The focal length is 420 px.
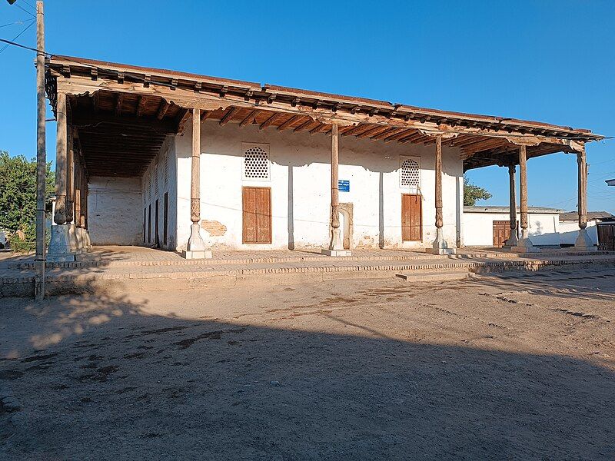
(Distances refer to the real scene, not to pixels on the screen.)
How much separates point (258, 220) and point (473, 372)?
10117 millimetres

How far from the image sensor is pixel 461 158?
16203mm

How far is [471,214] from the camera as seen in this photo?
22016mm

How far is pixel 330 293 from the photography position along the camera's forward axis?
7312mm

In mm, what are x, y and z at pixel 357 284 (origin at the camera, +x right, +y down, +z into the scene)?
(978, 1052, 8234)

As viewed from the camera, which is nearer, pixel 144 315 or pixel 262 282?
pixel 144 315

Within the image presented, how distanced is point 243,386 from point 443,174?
14110 mm

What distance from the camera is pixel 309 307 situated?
6.15 metres

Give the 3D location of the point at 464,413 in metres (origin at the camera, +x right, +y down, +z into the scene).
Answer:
(0.97, 1.13, 2.61)

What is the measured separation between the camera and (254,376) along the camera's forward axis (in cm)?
331

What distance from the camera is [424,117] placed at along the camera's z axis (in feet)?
41.0

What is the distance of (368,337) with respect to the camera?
4.43 m

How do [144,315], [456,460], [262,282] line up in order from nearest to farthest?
1. [456,460]
2. [144,315]
3. [262,282]

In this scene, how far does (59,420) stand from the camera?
8.34 ft

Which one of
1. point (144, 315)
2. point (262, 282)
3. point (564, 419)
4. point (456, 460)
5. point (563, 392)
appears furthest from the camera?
point (262, 282)

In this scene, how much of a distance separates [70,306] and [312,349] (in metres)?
4.18

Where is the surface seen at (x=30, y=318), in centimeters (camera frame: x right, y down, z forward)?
(-368, 117, 563)

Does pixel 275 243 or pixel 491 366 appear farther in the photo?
pixel 275 243

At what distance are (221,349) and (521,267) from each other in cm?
898

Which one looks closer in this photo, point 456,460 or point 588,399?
point 456,460

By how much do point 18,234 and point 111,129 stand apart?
14570 millimetres

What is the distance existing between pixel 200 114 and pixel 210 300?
18.3ft

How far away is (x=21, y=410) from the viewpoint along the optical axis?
8.86 feet
